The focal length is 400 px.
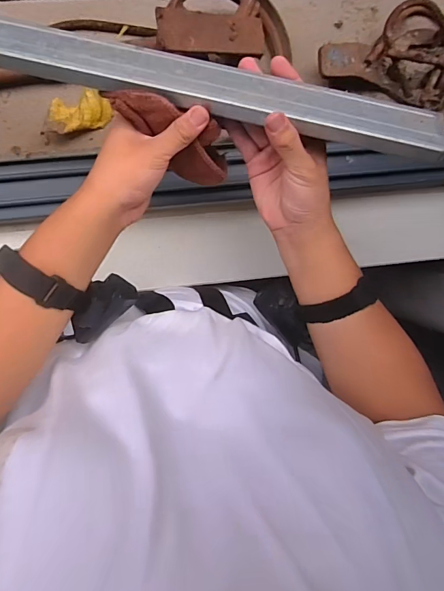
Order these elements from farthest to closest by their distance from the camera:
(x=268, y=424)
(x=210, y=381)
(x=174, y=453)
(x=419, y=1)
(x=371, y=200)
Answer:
(x=371, y=200), (x=419, y=1), (x=210, y=381), (x=268, y=424), (x=174, y=453)

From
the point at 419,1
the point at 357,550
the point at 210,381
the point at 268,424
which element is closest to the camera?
the point at 357,550

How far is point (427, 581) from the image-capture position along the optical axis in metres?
0.21

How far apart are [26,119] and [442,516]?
606 millimetres

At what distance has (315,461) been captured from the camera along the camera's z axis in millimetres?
251

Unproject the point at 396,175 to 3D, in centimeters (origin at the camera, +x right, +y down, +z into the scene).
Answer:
(29.1, -20.2, 66.2)

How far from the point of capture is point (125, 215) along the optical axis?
0.35m

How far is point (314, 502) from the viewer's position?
22.4cm

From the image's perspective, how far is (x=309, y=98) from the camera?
0.33 meters

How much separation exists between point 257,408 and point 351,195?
57.1cm

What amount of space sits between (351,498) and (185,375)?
14.1cm

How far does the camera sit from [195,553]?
196 millimetres

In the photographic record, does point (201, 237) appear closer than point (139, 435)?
No

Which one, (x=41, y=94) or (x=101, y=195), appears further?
(x=41, y=94)

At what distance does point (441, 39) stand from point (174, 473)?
0.64 m

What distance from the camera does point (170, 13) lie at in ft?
1.27

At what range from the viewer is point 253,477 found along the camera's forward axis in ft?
0.78

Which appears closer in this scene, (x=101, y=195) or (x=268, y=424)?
(x=268, y=424)

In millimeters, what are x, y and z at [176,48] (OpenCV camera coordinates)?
(-48, -261, 402)

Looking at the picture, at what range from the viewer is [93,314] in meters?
0.36

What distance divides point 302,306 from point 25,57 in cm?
33.8

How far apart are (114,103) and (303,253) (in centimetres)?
22.0

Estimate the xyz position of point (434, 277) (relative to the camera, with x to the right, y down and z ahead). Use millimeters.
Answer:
(374, -33, 717)
